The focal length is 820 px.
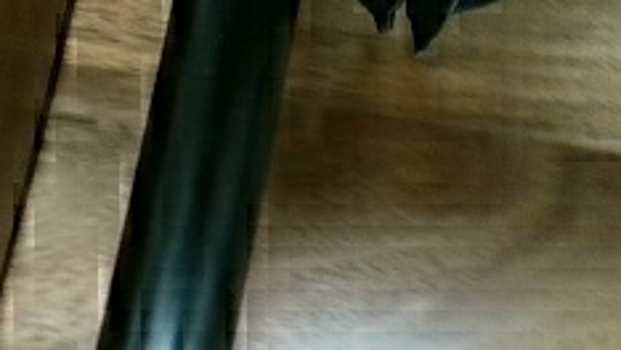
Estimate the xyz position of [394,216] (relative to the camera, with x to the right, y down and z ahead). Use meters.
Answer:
(0.020, 0.010, 0.197)

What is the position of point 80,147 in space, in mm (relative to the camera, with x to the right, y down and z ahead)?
(-57, -7, 200)

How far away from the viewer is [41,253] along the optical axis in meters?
0.195

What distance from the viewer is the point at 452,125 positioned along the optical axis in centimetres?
20.2

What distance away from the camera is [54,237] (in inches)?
7.70

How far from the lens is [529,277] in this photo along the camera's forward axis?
0.638ft

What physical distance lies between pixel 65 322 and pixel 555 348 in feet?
0.373

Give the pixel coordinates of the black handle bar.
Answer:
[189,194]

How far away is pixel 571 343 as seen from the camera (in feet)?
0.627

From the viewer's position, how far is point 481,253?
19.5 cm

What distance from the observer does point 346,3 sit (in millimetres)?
209

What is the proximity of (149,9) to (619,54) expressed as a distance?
0.117m

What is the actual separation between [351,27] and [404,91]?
2.1cm

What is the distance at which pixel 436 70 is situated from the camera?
0.205 metres
